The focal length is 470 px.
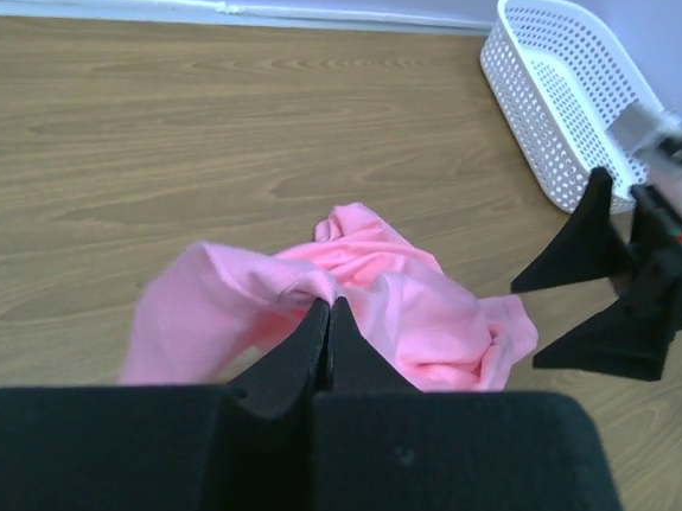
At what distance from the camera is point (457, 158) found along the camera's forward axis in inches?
23.15

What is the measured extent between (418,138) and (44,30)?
415 mm

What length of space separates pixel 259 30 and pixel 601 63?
0.537 m

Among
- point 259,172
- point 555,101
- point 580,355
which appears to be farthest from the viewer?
point 555,101

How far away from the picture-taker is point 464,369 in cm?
39.0

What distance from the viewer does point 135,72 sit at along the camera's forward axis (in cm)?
47.5

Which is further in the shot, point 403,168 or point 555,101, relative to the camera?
point 555,101

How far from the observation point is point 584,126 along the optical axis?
719mm

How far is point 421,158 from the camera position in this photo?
1.855ft

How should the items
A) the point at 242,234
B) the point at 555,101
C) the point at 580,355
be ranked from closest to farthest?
the point at 580,355 < the point at 242,234 < the point at 555,101

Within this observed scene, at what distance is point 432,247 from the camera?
51.1 cm

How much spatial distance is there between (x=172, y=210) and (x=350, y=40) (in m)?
0.352

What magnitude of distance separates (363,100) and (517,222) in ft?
0.807

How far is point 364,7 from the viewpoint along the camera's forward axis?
654mm

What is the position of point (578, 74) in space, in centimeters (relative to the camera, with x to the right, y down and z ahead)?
(39.2, -30.0, 74.9)

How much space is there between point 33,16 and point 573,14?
0.730 m

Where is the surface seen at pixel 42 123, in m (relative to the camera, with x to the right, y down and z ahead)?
(-0.268, -0.118, 0.417)

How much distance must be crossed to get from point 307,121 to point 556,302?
1.180 ft

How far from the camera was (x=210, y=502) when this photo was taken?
0.112 feet

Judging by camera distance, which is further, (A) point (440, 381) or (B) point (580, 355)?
(A) point (440, 381)

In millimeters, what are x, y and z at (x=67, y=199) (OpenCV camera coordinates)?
(-233, -47, 396)

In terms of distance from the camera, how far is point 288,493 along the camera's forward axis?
0.062 meters
